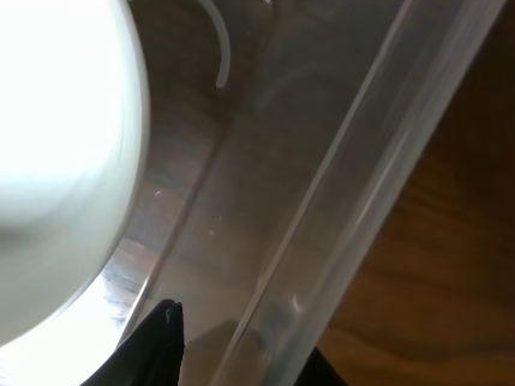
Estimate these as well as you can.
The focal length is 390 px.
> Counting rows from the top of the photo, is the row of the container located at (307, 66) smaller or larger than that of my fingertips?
smaller
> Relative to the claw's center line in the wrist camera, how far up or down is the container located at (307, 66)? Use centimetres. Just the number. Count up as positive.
5.3
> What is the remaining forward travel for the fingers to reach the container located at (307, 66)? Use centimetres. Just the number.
8.3
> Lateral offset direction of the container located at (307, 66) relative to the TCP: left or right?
right
